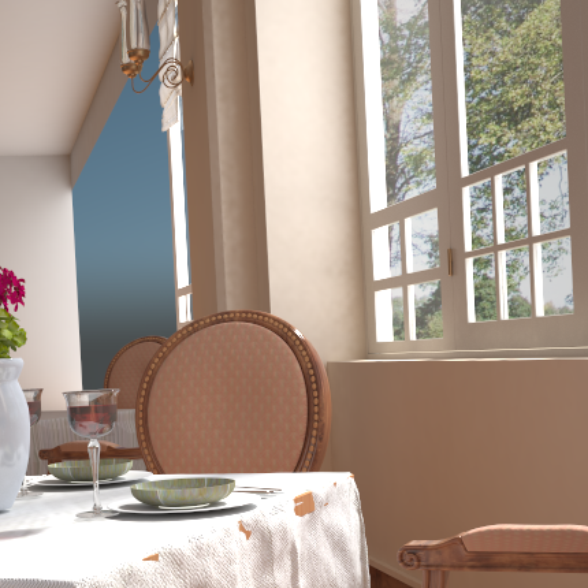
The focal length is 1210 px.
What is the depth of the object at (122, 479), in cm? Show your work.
Edge pixels: (28, 483), (153, 475)
True span ≈ 17.4 cm
Apparent span = √((153 − 28)² + (483 − 475)²) = 125 px
Depth = focal length × true span ÷ apparent span = 1210 × 17.4 ÷ 125 = 168.4 cm
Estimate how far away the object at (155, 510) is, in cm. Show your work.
Edge pixels: (111, 508), (258, 500)
True span ≈ 16.5 cm
Apparent span = √((258 − 111)² + (508 − 500)²) = 147 px
Depth = focal length × true span ÷ apparent span = 1210 × 16.5 ÷ 147 = 135.8 cm
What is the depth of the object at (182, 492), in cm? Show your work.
Edge pixels: (132, 494), (235, 487)
True span ≈ 11.5 cm
Apparent span = √((235 − 132)² + (494 − 487)²) = 103 px
Depth = focal length × true span ÷ apparent span = 1210 × 11.5 ÷ 103 = 135.1 cm
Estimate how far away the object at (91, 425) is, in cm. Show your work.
Edge pixels: (90, 390), (101, 516)
True span ≈ 13.7 cm
Apparent span = √((101 − 90)² + (516 − 390)²) = 126 px
Depth = focal length × true span ÷ apparent span = 1210 × 13.7 ÷ 126 = 131.6 cm
